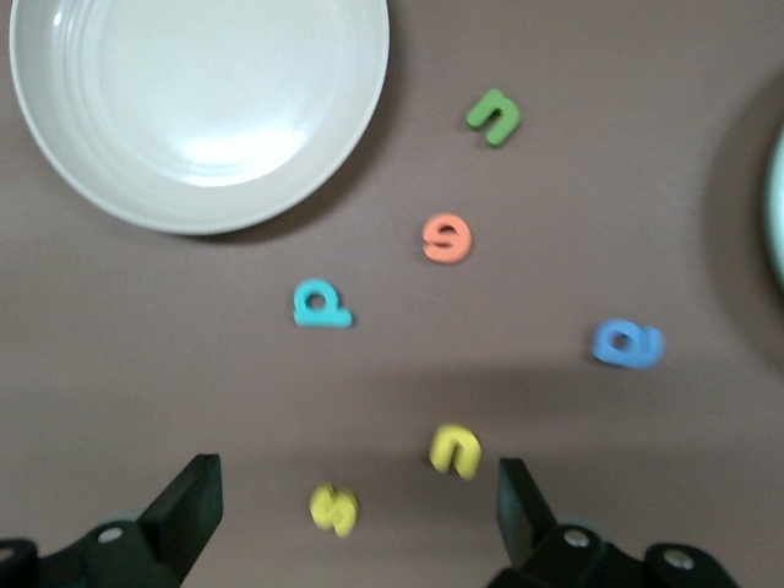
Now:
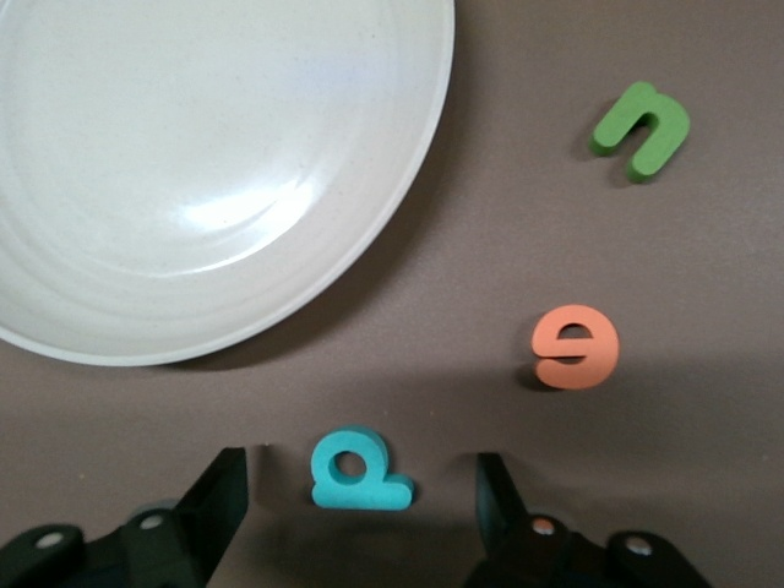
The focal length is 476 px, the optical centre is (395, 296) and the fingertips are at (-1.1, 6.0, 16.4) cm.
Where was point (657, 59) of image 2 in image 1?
[508, 75]
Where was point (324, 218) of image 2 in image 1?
[308, 155]
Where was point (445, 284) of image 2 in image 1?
[377, 200]
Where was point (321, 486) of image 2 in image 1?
[299, 313]
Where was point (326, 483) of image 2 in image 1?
[302, 311]
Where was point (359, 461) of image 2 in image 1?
[322, 299]
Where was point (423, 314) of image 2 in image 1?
[363, 217]
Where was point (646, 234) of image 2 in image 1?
[492, 179]
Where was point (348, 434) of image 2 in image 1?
[315, 280]
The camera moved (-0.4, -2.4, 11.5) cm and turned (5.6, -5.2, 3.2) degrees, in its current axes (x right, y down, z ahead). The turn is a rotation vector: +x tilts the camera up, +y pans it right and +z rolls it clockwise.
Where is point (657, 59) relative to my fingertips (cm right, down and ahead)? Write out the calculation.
In image 1: (508, 75)
Lens distortion: small
Corrected for the turn = (508, 75) rotated by (-5.6, 5.2, -3.2) degrees = (538, 118)
Disparity in x = 538 - 657 = -119 px
Pixels from centre = 538 - 395 = 143 px
Depth = (focal length * move right - pixels from centre * move ahead) / disparity = (476 * (-0.4) - 143 * 11.5) / (-119) = (-190.4 - 1644.5) / (-119) = -1834.9 / (-119) = 15.4 cm
Right of the camera: about 8.6 cm
Down from the camera: about -7.8 cm
Offset = (right, down, depth) - fingertips = (8.6, -7.8, 15.4) - (-1.1, 6.0, 16.4) = (9.7, -13.8, -1.0) cm
Would the fingertips close on that exact spot? no
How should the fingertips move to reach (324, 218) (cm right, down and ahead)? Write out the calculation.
In image 1: (308, 155)
Lens distortion: small
Corrected for the turn = (308, 155) rotated by (-5.6, 5.2, -3.2) degrees = (347, 209)
Disparity in x = 347 - 324 = 23 px
Pixels from centre = 347 - 395 = -48 px
Depth = (focal length * move right - pixels from centre * move ahead) / disparity = (476 * (-0.4) - (-48) * 11.5) / 23 = (-190.4 - (-552)) / 23 = 361.6 / 23 = 15.7 cm
Right of the camera = (x - centre x) * depth / focal length = (324 - 395) * 15.7 / 476 = -2.3 cm
Down from the camera = (y - centre y) * depth / focal length = (218 - 296) * 15.7 / 476 = -2.6 cm
Offset = (right, down, depth) - fingertips = (-2.3, -2.6, 15.7) - (-1.1, 6.0, 16.4) = (-1.2, -8.6, -0.7) cm
Would the fingertips close on that exact spot? no
